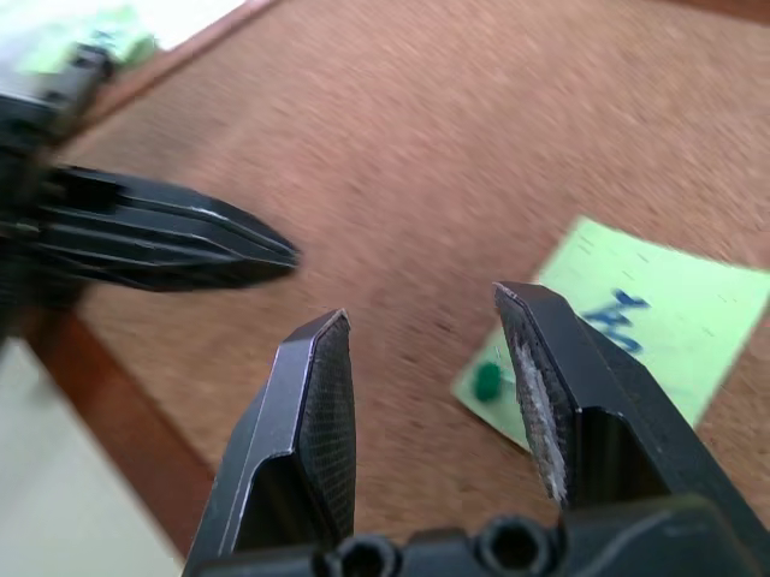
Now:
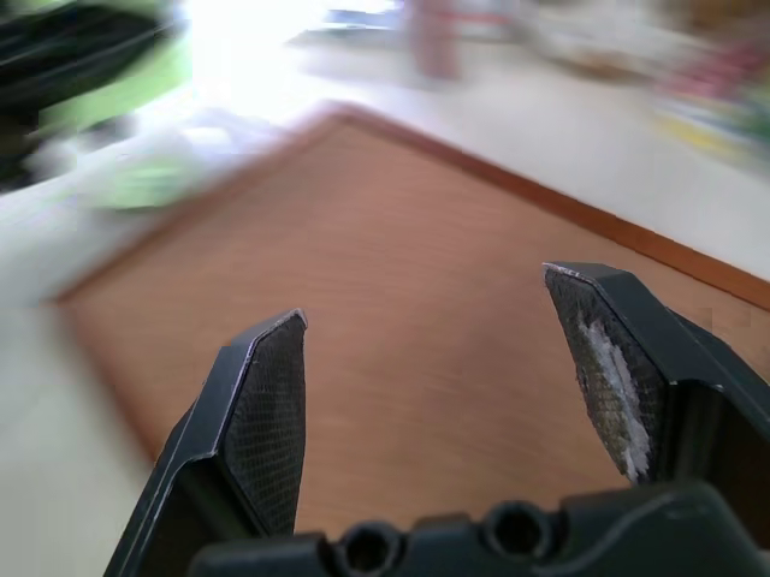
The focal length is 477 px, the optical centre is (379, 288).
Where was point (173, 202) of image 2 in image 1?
[142, 47]
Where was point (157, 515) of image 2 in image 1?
on the gripper
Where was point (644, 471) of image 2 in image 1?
on the gripper
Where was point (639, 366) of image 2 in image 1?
on the gripper
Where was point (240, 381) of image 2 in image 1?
on the gripper
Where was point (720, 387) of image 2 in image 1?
on the gripper
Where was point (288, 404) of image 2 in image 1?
on the gripper
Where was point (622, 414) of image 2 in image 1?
on the gripper
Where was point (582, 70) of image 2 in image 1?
out of view
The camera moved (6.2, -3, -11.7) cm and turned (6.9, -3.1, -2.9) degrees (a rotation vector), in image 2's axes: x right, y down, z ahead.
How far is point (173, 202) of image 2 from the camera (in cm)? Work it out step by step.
Match in image 1: (142, 47)
Lens distortion: small
Without the rotation = (142, 47) rotated by (-6.9, 3.1, 2.9) degrees = (195, 110)
Parallax in y = 110 − 202 = -92 px
Pixels from centre = 110 − 288 = -178 px
Depth = (focal length × move down − pixels from centre × move ahead) / parallax = (477 × (-3) − (-178) × (-11.7)) / (-92) = (-1431 − 2082.6) / (-92) = -3513.6 / (-92) = 38.2 cm
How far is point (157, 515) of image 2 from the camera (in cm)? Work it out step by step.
Match in image 1: it moves with the camera, so can't triangulate
Depth ≈ 5.7 cm
